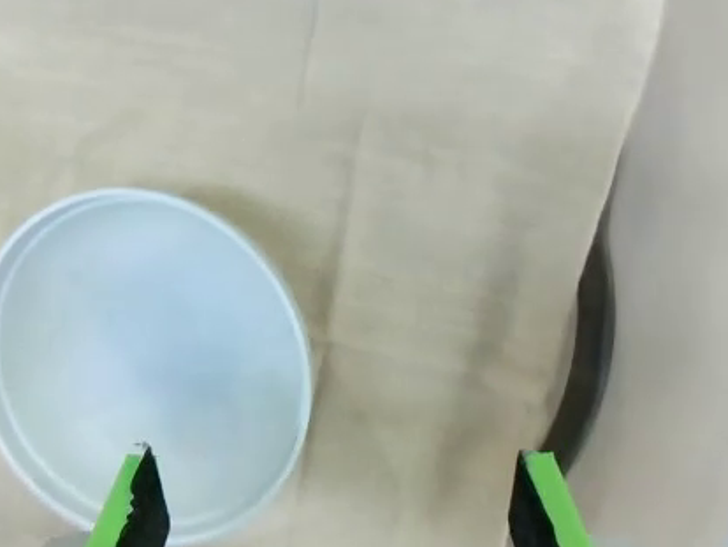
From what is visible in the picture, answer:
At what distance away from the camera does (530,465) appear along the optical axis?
0.458 ft

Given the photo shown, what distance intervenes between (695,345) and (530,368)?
2.87 inches

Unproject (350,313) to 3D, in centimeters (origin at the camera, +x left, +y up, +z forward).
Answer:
(0.5, -1.4, 22.4)

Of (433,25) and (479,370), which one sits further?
(479,370)

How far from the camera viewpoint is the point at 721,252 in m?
0.220

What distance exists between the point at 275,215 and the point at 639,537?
19.8cm

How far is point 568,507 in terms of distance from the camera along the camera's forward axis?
0.405 feet

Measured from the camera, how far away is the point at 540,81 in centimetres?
20.2

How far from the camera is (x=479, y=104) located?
20.9cm

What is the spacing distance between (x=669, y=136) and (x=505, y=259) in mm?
79

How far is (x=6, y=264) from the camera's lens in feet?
0.604

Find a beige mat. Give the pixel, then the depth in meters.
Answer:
[429, 88], 0.210 meters

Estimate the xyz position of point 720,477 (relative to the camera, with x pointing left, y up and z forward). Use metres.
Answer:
(-0.152, -0.084, 0.233)

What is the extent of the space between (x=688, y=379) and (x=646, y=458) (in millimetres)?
36

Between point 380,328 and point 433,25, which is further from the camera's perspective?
point 380,328

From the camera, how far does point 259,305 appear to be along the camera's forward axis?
0.716 feet

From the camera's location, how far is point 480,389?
0.224m

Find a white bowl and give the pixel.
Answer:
[139, 363]
